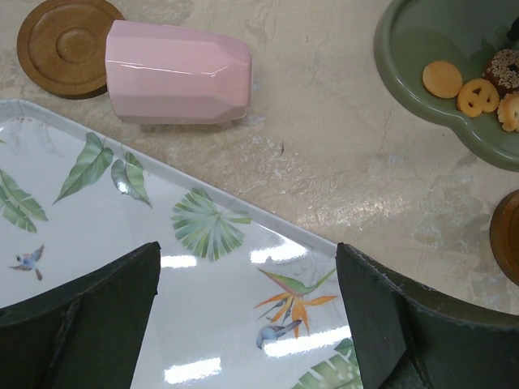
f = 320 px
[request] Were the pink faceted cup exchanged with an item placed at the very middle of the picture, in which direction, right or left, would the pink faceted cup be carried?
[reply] right
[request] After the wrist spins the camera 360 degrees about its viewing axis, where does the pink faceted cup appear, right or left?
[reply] left
